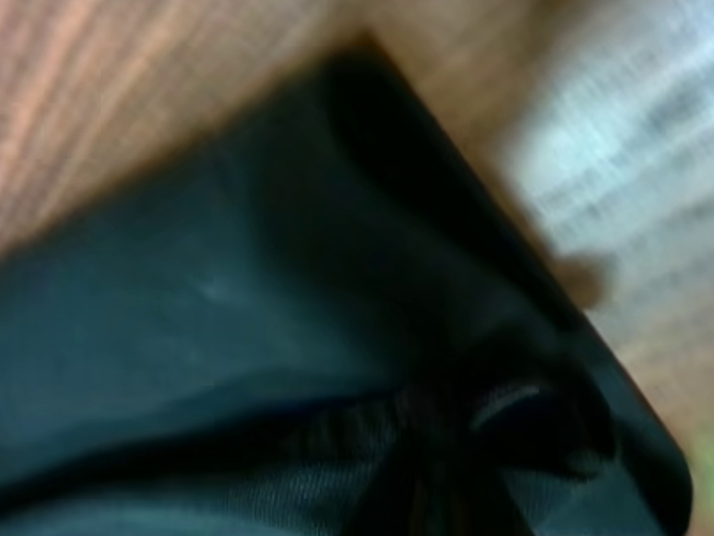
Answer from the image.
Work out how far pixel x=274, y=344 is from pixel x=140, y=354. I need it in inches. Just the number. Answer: 1.5
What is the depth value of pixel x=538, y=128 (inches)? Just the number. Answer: 3.1
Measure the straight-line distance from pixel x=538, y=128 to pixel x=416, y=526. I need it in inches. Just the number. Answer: 2.1
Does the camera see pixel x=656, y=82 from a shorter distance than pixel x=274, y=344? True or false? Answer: true
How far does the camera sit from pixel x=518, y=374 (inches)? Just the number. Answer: 4.6
